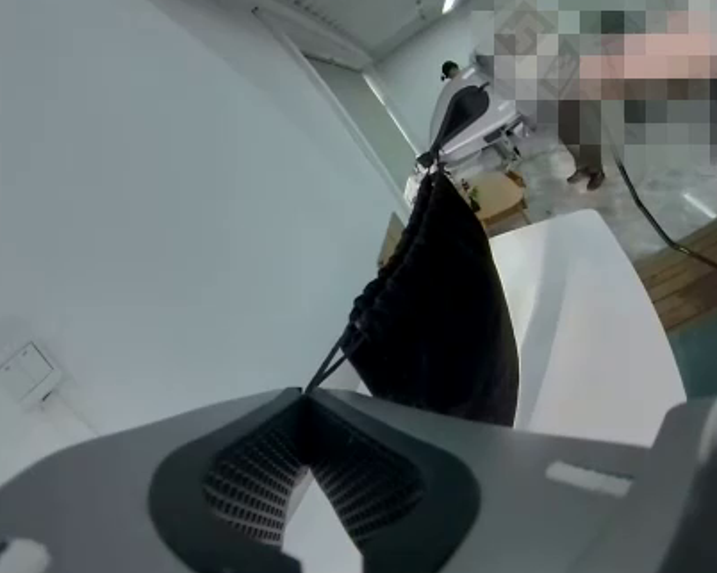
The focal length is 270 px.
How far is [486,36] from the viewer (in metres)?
0.202

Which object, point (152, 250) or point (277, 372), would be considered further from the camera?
point (277, 372)

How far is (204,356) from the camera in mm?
486

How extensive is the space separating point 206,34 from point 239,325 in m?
1.243

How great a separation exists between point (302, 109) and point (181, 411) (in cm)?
141.9

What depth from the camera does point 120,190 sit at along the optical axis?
39.6 cm

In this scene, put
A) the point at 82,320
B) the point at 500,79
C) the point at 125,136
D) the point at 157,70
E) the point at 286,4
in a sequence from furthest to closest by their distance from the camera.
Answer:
the point at 286,4 → the point at 157,70 → the point at 125,136 → the point at 82,320 → the point at 500,79

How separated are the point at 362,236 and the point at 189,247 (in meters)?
0.853

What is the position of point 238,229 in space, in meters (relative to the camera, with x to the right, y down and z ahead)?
(-0.316, -0.149, 0.647)

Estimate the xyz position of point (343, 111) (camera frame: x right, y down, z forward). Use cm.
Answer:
(-6.6, -120.6, 162.5)

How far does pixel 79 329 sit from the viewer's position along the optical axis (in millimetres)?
298

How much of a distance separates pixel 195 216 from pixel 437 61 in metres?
5.415

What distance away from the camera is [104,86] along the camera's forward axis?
36.4 cm

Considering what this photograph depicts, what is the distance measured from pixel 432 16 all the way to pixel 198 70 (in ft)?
17.318

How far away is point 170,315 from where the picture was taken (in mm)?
446

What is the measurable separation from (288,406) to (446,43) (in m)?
5.883

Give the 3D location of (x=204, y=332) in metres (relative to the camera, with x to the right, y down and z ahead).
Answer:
(-0.316, 0.105, 0.499)

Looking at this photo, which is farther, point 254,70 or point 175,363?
point 254,70

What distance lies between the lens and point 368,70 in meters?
4.069

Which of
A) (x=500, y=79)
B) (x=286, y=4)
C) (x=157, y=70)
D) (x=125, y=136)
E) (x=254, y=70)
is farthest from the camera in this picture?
(x=286, y=4)

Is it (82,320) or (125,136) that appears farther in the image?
(125,136)

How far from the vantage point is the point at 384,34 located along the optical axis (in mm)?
3437

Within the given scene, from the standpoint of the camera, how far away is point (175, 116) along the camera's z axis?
54.5 cm
